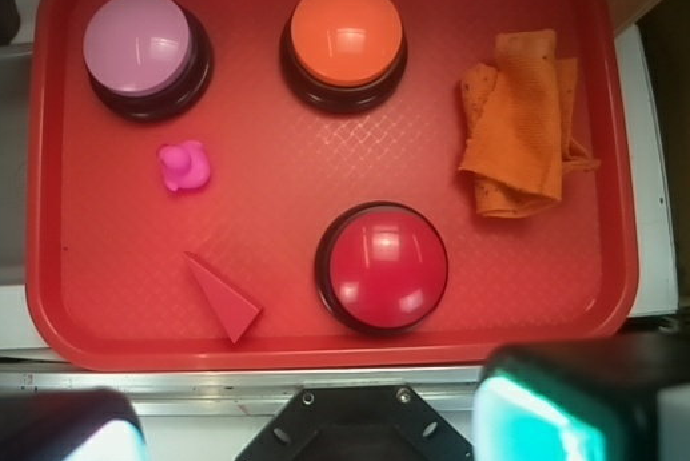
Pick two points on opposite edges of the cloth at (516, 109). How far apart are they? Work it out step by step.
True size ~ 11.8 cm
Opposite edges: (504, 33), (534, 214)
Apparent size = sqrt((534 - 504)**2 + (214 - 33)**2) = 183 px
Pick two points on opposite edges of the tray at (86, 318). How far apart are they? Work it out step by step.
True size ~ 40.3 cm
Opposite edges: (29, 157), (625, 140)
Apparent size = sqrt((625 - 29)**2 + (157 - 140)**2) = 596 px
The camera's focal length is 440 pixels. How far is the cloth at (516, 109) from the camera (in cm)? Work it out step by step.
Distance = focal length * true size / apparent size = 440 * 11.8 / 183 = 28.4 cm
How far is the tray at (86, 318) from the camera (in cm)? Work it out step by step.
Distance = focal length * true size / apparent size = 440 * 40.3 / 596 = 29.8 cm
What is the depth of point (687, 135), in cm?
29.7
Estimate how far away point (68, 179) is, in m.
0.295
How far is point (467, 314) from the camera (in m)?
0.295
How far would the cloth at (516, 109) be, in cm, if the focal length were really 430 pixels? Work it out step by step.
Distance = focal length * true size / apparent size = 430 * 11.8 / 183 = 27.7 cm
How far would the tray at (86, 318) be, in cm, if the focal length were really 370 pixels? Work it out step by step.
Distance = focal length * true size / apparent size = 370 * 40.3 / 596 = 25.0 cm
